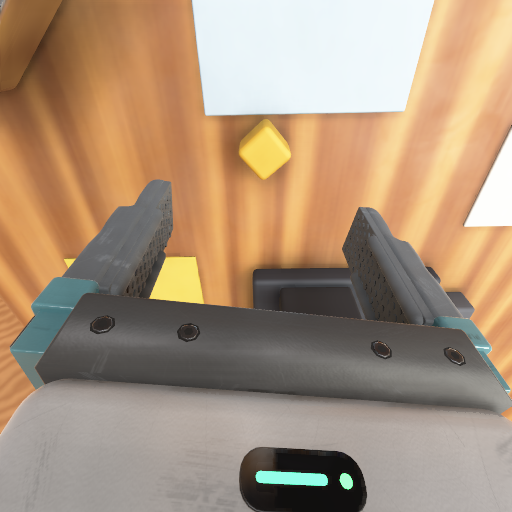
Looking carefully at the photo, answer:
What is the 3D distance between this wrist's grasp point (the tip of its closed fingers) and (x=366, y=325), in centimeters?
9.3

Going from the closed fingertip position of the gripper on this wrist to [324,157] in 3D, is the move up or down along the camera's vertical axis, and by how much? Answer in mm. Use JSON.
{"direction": "up", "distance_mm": 56}

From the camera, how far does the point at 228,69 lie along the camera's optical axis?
0.604ft

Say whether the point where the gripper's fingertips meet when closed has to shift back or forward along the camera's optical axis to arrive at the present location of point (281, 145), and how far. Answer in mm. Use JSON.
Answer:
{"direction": "forward", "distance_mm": 37}

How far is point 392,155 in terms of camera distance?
0.721ft

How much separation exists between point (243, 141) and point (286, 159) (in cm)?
3.4

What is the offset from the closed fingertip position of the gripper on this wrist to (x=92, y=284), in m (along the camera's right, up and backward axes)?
(-0.049, -0.028, 0.073)

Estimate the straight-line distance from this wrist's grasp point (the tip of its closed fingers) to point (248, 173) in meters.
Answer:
0.09

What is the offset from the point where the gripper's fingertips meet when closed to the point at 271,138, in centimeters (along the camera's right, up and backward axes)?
(0.6, 5.6, -3.4)

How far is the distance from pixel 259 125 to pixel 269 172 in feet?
0.11

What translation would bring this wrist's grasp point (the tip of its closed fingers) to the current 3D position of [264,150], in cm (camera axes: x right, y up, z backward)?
(0.2, 5.0, -3.8)

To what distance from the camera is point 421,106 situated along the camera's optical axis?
19.9 cm

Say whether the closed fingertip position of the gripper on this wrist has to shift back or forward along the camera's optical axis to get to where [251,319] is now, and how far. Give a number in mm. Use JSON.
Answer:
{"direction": "back", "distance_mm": 86}

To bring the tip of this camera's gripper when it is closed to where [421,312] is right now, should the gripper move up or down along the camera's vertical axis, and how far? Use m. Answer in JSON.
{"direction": "down", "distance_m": 0.039}

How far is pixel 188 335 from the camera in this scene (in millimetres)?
60

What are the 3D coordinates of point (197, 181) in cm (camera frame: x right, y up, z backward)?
(-4.8, 6.1, -23.3)

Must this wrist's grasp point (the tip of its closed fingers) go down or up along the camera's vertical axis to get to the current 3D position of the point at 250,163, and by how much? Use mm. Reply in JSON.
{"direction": "up", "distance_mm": 43}

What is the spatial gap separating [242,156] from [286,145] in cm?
3.2

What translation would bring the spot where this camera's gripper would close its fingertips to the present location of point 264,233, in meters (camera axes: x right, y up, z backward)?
(0.004, 0.000, -0.111)

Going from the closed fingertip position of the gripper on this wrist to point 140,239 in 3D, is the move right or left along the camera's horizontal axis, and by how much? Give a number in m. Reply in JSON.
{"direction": "left", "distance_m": 0.045}
